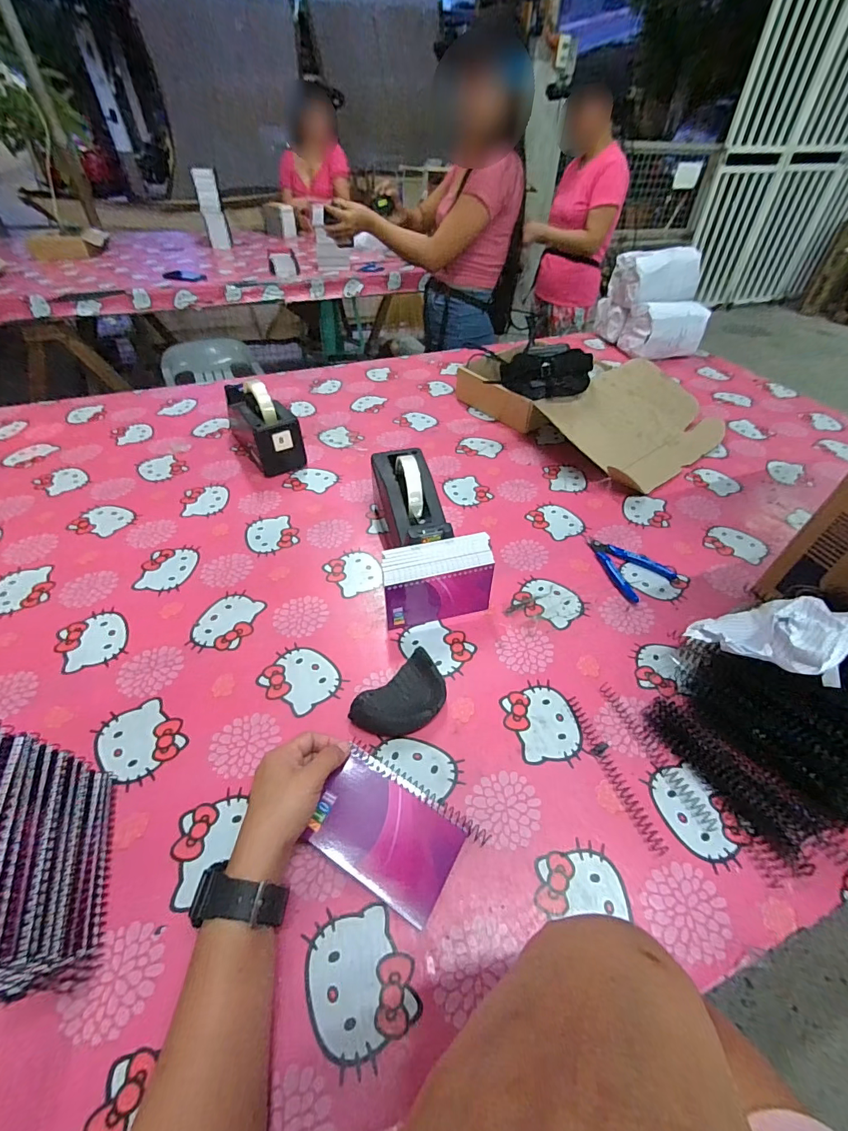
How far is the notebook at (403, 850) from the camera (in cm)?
37.5
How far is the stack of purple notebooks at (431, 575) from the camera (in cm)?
53.5
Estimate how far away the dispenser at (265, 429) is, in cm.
77.8
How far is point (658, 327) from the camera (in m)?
1.074
